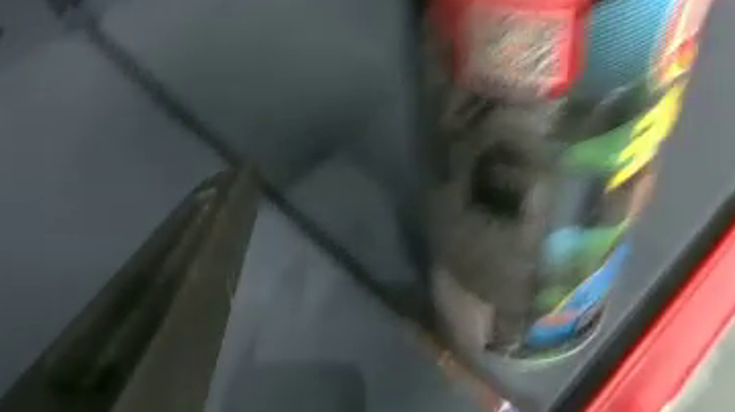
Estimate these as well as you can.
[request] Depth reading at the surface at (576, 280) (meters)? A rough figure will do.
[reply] 0.18 m.
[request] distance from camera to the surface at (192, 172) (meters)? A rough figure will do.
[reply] 0.30 m.
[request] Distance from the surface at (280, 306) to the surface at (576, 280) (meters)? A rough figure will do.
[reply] 0.12 m.
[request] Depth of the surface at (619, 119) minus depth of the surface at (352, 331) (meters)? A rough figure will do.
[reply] -0.13 m.
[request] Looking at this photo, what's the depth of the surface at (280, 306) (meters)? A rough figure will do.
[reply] 0.26 m.
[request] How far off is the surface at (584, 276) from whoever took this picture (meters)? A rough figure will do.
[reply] 0.18 m.
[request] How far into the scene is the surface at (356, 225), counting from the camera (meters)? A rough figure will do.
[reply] 0.28 m.
